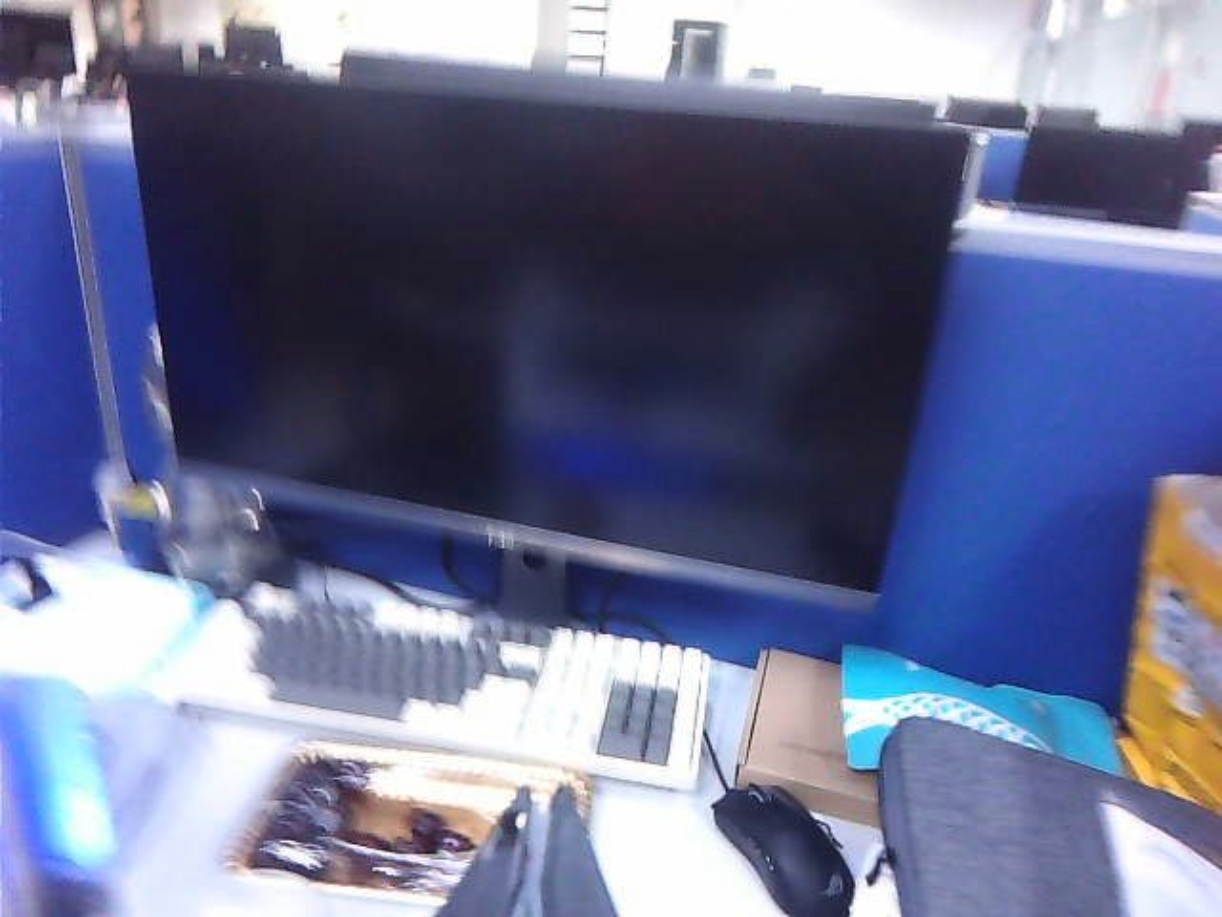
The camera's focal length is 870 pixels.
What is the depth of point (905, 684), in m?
0.771
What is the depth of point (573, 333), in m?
0.650
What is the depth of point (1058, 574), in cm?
75.1
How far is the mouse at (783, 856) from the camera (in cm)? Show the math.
Physical size ~ 6.0 cm
Endpoints: (761, 874), (824, 825)
Apparent size = sqrt((824 - 761)**2 + (874 - 825)**2) = 80 px
Distance = focal length * physical size / apparent size = 870 * 6.0 / 80 = 65.2 cm
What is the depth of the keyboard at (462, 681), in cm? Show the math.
Physical size ~ 47.3 cm
Endpoints: (195, 638), (704, 721)
Apparent size = sqrt((704 - 195)**2 + (721 - 638)**2) = 516 px
Distance = focal length * physical size / apparent size = 870 * 47.3 / 516 = 79.8 cm
